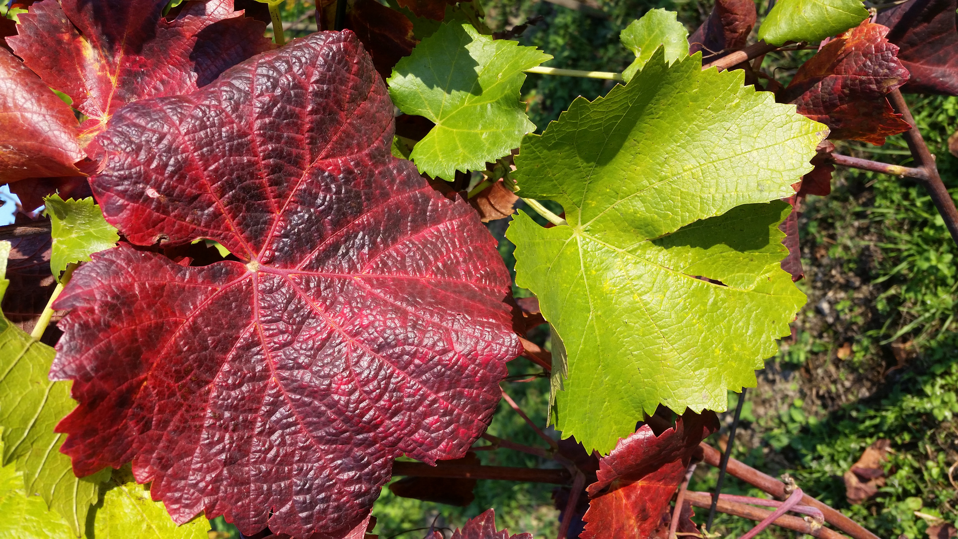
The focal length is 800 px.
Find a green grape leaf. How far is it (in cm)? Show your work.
Position in the image: (661, 242)
Opposite edges: (609, 449), (698, 55)
Size in the image = √((698 - 609)² + (449 - 55)²) = 404 px
Real size ≈ 12.5 cm
Distance = focal length · real size / size in the image = 800 · 12.5 / 404 = 24.8 cm
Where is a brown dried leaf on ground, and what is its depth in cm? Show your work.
Position in the image: (867, 473)
Opposite edges: (850, 502), (886, 439)
Size in the image = √((886 - 850)² + (502 - 439)²) = 73 px
Real size ≈ 5.3 cm
Distance = focal length · real size / size in the image = 800 · 5.3 / 73 = 58.1 cm
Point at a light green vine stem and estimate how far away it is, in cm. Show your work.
Position in the image: (576, 73)
Opposite edges: (527, 69), (621, 77)
Size in the image = √((621 - 527)² + (77 - 69)²) = 94 px
Real size ≈ 3.3 cm
Distance = focal length · real size / size in the image = 800 · 3.3 / 94 = 28.1 cm
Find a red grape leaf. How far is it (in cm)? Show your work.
Position in the image: (851, 85)
Opposite edges: (832, 137), (875, 24)
Size in the image = √((875 - 832)² + (137 - 24)²) = 121 px
Real size ≈ 4.1 cm
Distance = focal length · real size / size in the image = 800 · 4.1 / 121 = 27.1 cm
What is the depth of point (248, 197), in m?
0.22
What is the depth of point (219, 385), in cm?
21.3
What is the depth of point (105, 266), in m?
0.20
